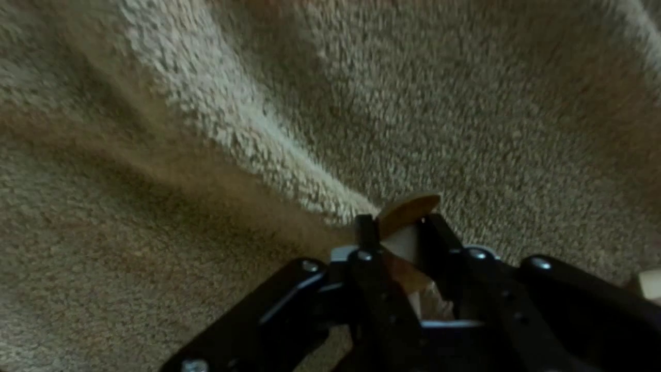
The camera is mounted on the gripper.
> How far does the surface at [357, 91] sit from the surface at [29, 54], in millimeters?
142 mm
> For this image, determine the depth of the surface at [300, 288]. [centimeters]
11 cm
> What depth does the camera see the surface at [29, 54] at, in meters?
0.16 m
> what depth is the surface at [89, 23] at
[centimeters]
14 cm
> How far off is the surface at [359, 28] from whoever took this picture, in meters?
0.17 m
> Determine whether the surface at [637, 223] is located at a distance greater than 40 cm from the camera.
No
